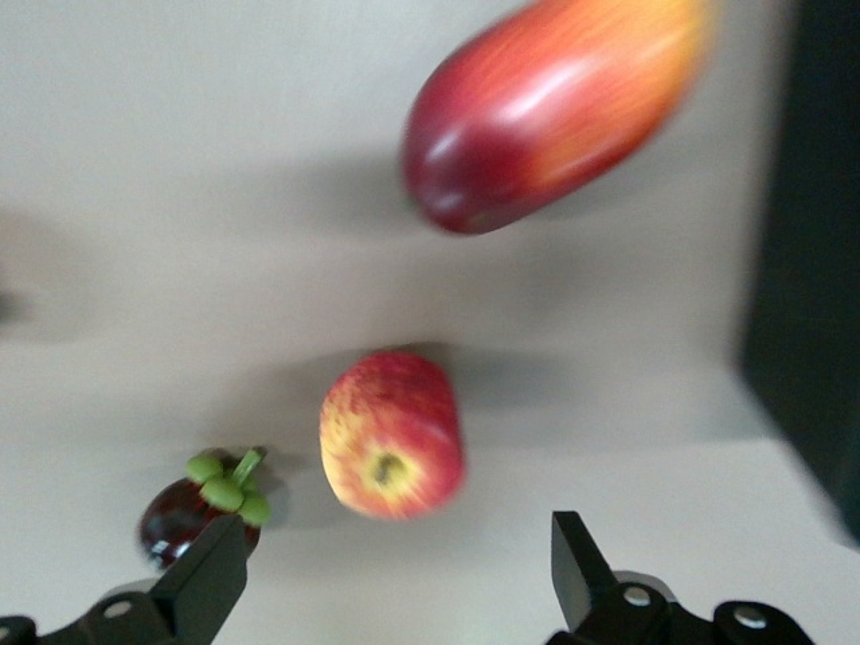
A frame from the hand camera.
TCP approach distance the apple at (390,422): 0.056 m
